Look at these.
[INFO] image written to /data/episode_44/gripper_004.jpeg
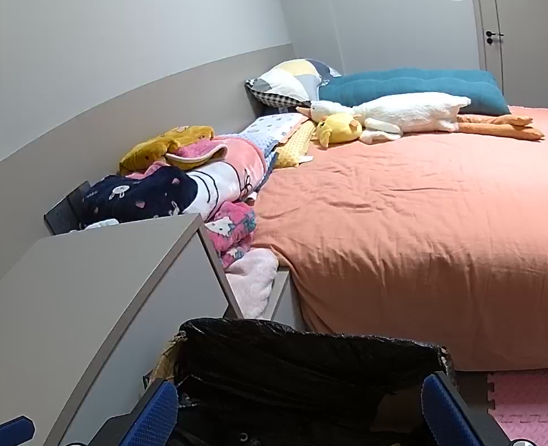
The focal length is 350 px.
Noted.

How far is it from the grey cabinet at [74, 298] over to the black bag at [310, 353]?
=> I get 32.3 centimeters.
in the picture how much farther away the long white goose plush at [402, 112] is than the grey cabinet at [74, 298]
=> About 102.3 centimeters.
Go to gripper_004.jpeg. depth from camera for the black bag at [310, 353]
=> About 34.6 centimeters.
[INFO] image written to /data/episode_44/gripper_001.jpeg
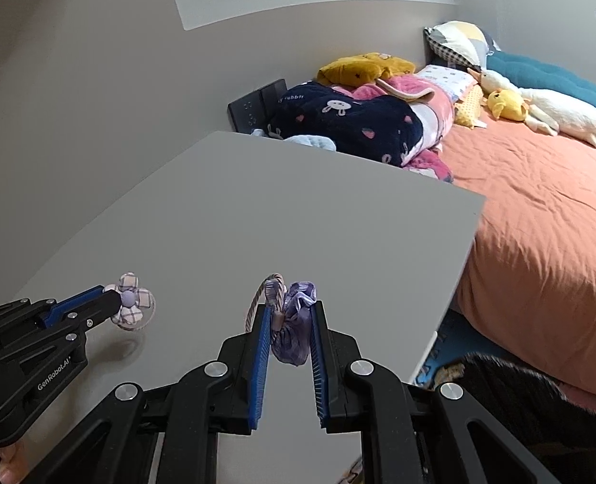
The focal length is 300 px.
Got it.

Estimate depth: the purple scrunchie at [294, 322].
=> Around 11.9 centimeters.
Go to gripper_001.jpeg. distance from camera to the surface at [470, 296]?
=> I'd say 71.3 centimeters.
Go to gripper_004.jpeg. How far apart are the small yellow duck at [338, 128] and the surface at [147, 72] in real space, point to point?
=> Roughly 81.8 centimeters.
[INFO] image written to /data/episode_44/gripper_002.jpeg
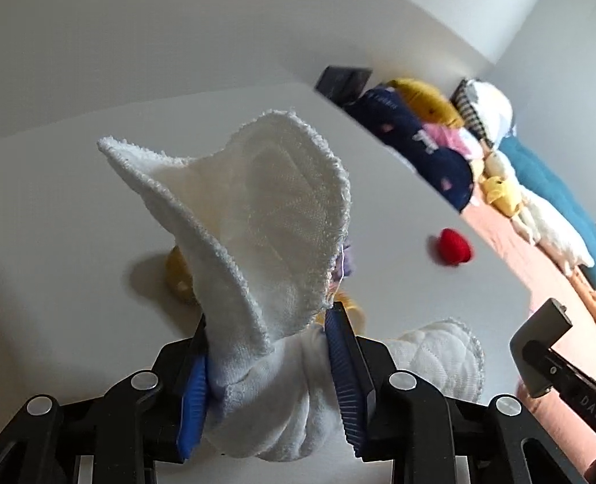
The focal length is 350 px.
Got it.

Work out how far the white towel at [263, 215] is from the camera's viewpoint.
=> It's about 8.2 centimeters away.
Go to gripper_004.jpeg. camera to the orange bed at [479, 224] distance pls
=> Maybe 79.1 centimeters.
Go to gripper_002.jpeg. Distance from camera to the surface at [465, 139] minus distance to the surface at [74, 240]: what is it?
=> Around 129.0 centimeters deeper.
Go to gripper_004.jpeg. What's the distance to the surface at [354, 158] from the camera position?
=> That's 130.1 centimeters.
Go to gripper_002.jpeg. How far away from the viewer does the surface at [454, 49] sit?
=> Depth: 106.1 centimeters.
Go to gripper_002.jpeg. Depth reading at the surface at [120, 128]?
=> It's roughly 29.9 centimeters from the lens.
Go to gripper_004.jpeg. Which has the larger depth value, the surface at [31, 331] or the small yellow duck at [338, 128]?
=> I'd go with the small yellow duck at [338, 128].
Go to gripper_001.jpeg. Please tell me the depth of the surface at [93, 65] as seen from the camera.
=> Roughly 30.9 centimeters from the viewpoint.
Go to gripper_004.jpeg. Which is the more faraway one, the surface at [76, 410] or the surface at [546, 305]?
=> The surface at [546, 305], by depth.
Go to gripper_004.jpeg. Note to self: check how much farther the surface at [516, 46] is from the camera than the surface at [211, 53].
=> I'd say 57.9 centimeters.
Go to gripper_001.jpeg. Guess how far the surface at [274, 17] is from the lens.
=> About 52.5 centimeters from the camera.
